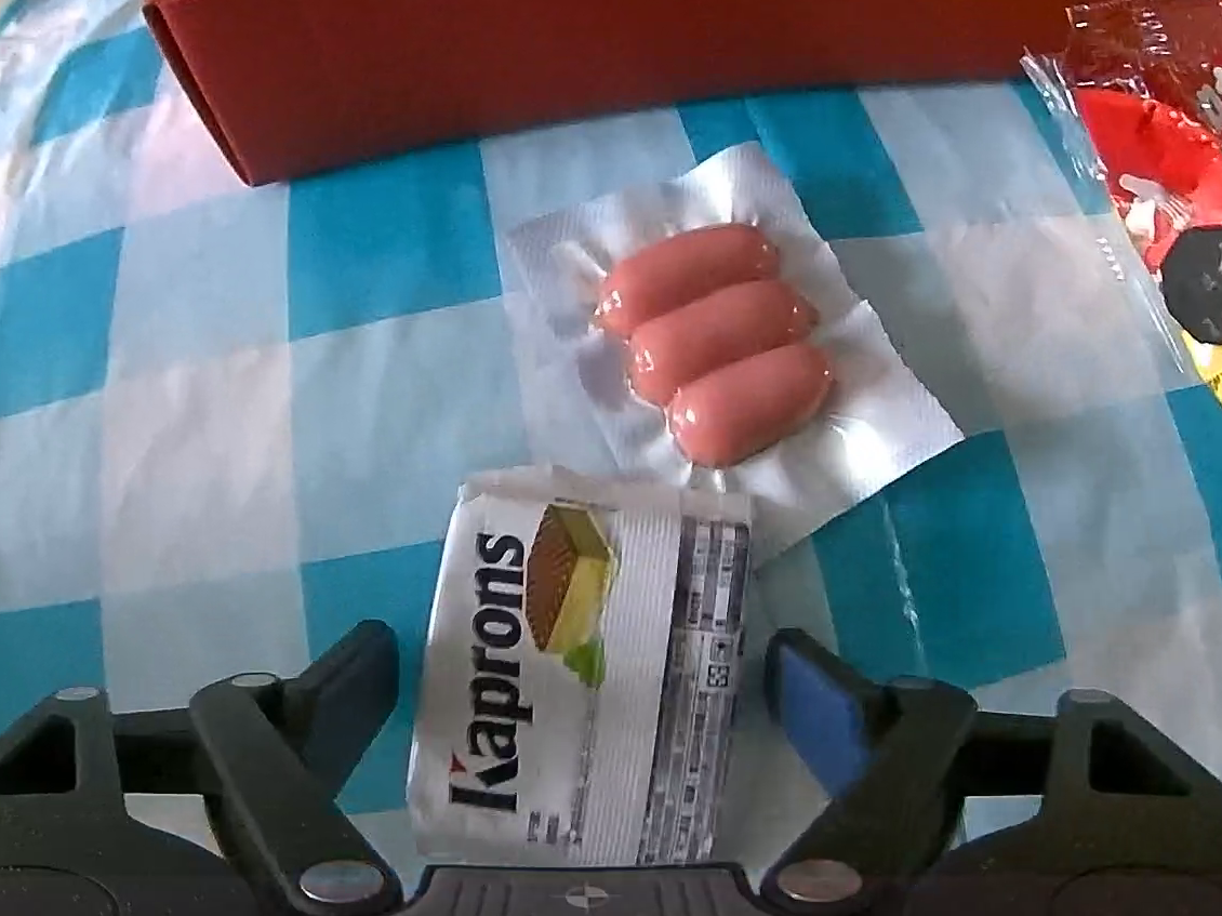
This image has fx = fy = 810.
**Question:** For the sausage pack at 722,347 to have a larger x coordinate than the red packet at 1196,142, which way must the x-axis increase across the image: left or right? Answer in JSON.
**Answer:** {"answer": "left"}

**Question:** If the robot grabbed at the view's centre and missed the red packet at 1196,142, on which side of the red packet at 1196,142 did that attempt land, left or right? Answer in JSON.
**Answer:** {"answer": "left"}

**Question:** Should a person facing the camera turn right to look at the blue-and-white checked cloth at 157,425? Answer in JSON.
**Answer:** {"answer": "yes"}

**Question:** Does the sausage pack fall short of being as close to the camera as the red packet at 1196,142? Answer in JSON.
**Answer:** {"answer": "yes"}

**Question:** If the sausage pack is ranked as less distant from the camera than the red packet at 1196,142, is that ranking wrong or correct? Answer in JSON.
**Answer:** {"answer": "wrong"}

